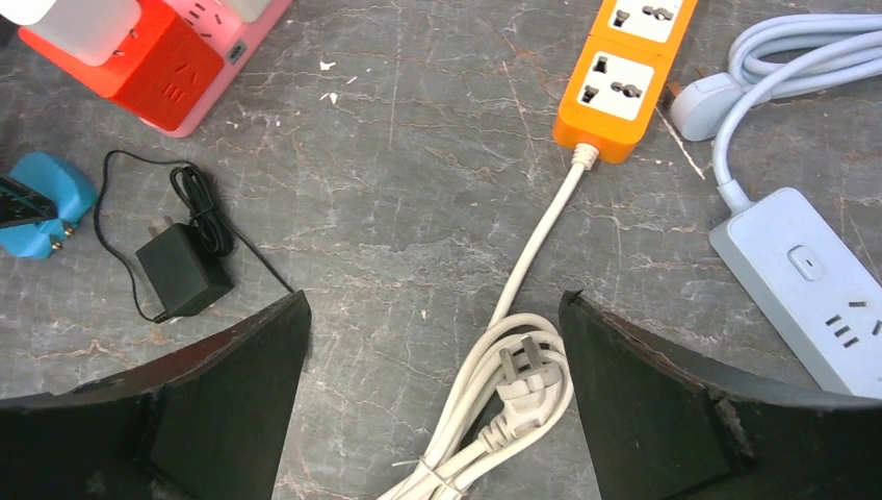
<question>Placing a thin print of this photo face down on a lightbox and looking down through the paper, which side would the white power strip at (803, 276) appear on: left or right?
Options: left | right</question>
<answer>left</answer>
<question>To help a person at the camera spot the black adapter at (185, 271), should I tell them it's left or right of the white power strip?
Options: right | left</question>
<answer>left</answer>
